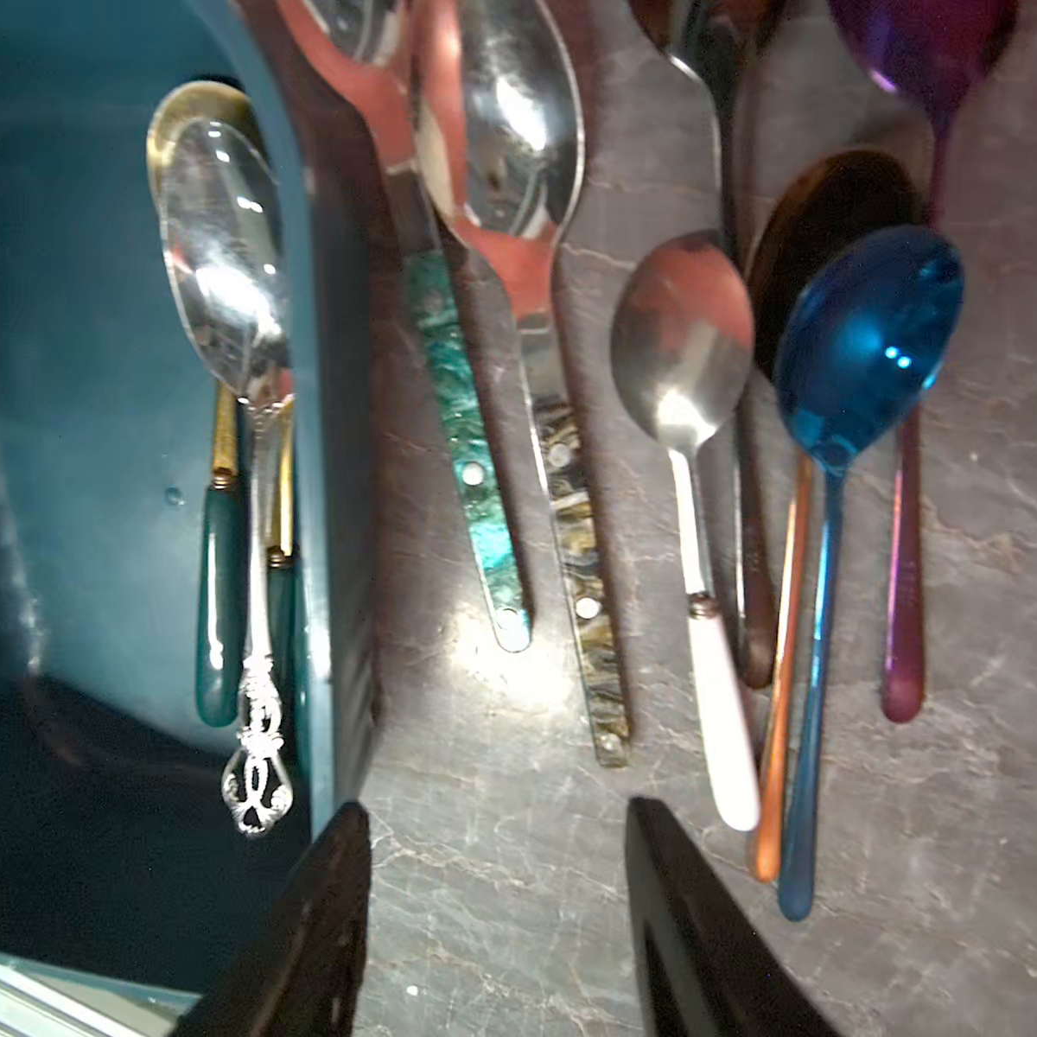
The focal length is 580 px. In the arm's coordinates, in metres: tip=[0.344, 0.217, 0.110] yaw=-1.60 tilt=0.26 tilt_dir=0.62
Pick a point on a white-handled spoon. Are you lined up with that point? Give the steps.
White-handled spoon: pixel (692, 360)
Where the gripper would land: (549, 592)
Offset right in the image ≈ 0.036 m
Offset up in the image ≈ 0.070 m
Image right, in the arm's axes = (cos(yaw), sin(yaw)) = (cos(-1.60), sin(-1.60)) = (-0.029, -1.000)
Image up, in the arm's axes = (-sin(yaw), cos(yaw)) = (1.000, -0.029)
Move = offset right × image right + offset up × image up = 0.036 × (-0.029, -1.000) + 0.070 × (1.000, -0.029) = (0.069, -0.038) m
Target = tip + move = (0.344, 0.217) + (0.069, -0.038) = (0.413, 0.179) m
Distance to move = √(0.069² + (-0.038)²) = 0.079 m
Lined up (within 0.02 m)? 0.079 ≥ 0.02, so no
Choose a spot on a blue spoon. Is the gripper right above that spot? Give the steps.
Blue spoon: pixel (855, 360)
Where the gripper would land: (549, 592)
Offset right in the image ≈ 0.071 m
Offset up in the image ≈ 0.070 m
Image right, in the arm's axes = (cos(yaw), sin(yaw)) = (cos(-1.60), sin(-1.60)) = (-0.029, -1.000)
Image up, in the arm's axes = (-sin(yaw), cos(yaw)) = (1.000, -0.029)
Move = offset right × image right + offset up × image up = 0.071 × (-0.029, -1.000) + 0.070 × (1.000, -0.029) = (0.068, -0.073) m
Target = tip + move = (0.344, 0.217) + (0.068, -0.073) = (0.412, 0.144) m
Distance to move = √(0.068² + (-0.073)²) = 0.100 m
Lined up (within 0.02 m)? 0.100 ≥ 0.02, so no
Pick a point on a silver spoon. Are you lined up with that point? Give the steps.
Silver spoon: pixel (235, 296)
Where the gripper would land: (549, 592)
Offset right in the image ≈ -0.080 m
Offset up in the image ≈ 0.084 m
Image right, in the arm's axes = (cos(yaw), sin(yaw)) = (cos(-1.60), sin(-1.60)) = (-0.029, -1.000)
Image up, in the arm's axes = (-sin(yaw), cos(yaw)) = (1.000, -0.029)
Move = offset right × image right + offset up × image up = -0.080 × (-0.029, -1.000) + 0.084 × (1.000, -0.029) = (0.086, 0.078) m
Target = tip + move = (0.344, 0.217) + (0.086, 0.078) = (0.430, 0.295) m
Distance to move = √(0.086² + 0.078²) = 0.116 m
Lined up (within 0.02 m)? 0.116 ≥ 0.02, so no
